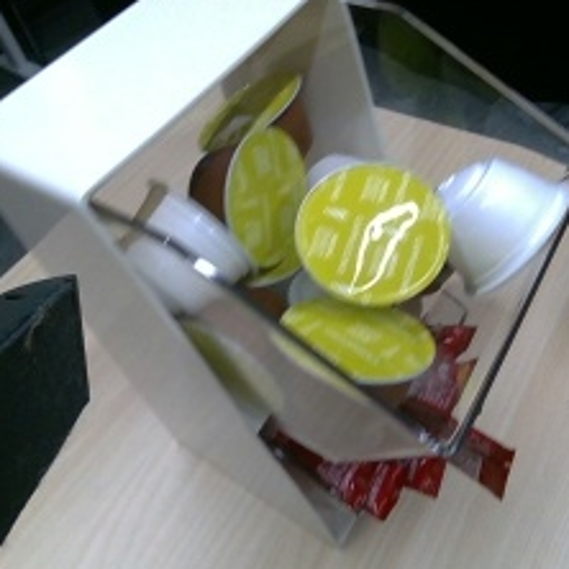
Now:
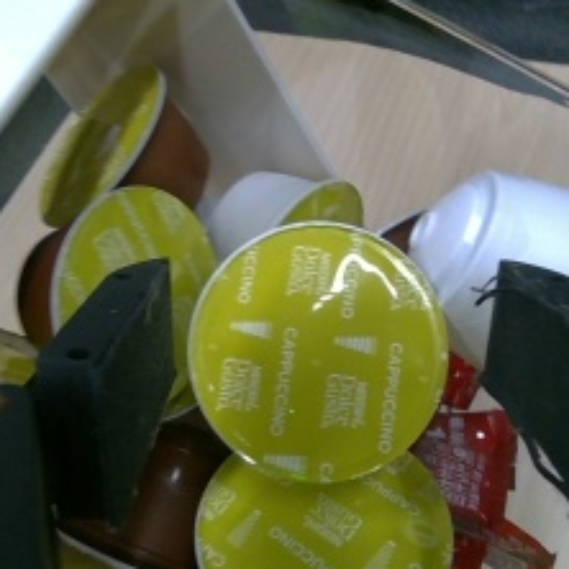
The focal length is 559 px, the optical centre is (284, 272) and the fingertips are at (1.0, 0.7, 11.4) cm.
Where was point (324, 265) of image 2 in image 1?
[384, 187]
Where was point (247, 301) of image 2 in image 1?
[336, 198]
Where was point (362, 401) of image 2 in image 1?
[394, 264]
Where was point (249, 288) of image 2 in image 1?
[339, 191]
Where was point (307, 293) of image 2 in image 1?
[372, 200]
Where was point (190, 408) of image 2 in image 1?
[275, 280]
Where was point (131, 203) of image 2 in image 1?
[274, 138]
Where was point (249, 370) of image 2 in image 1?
[331, 236]
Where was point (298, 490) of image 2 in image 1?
[344, 317]
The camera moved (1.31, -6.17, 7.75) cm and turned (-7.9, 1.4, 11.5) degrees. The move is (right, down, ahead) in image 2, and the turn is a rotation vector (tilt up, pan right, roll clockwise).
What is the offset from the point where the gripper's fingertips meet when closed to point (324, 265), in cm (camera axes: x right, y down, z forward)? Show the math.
Same point in image 1: (384, 187)
Lens distortion: small
Without the rotation = (384, 187) rotated by (7.9, -1.4, -11.5) degrees = (346, 89)
Disparity in y = 89 - 265 = -176 px
Pixels from centre = 89 - 272 = -183 px
Depth = (focal length * move down - pixels from centre * move ahead) / disparity = (559 * (-6.17) - (-183) * 7.75) / (-176) = (-3449.03 - (-1418.25)) / (-176) = -2030.78 / (-176) = 11.5 cm
Right of the camera = (x - centre x) * depth / focal length = (324 - 284) * 11.5 / 559 = 0.8 cm
Down from the camera = (y - centre y) * depth / focal length = (265 - 272) * 11.5 / 559 = -0.1 cm
Offset = (right, down, depth) - fingertips = (0.8, -0.1, 11.5) - (1.0, 0.7, 11.4) = (-0.2, -0.8, 0.1) cm
If I closed now, would that point be between the fingertips? yes
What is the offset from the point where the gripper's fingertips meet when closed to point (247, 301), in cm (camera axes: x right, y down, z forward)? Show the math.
Same point in image 1: (336, 198)
Lens distortion: small
Without the rotation = (336, 198) rotated by (7.9, -1.4, -11.5) degrees = (300, 110)
Disparity in y = 110 - 301 = -191 px
Pixels from centre = 110 - 272 = -162 px
Depth = (focal length * move down - pixels from centre * move ahead) / disparity = (559 * (-6.17) - (-162) * 7.75) / (-191) = (-3449.03 - (-1255.5)) / (-191) = -2193.53 / (-191) = 11.5 cm
Right of the camera = (x - centre x) * depth / focal length = (247 - 284) * 11.5 / 559 = -0.8 cm
Down from the camera = (y - centre y) * depth / focal length = (301 - 272) * 11.5 / 559 = 0.6 cm
Offset = (right, down, depth) - fingertips = (-0.8, 0.6, 11.5) - (1.0, 0.7, 11.4) = (-1.8, -0.1, 0.1) cm
If I closed now, would that point be between the fingertips? yes
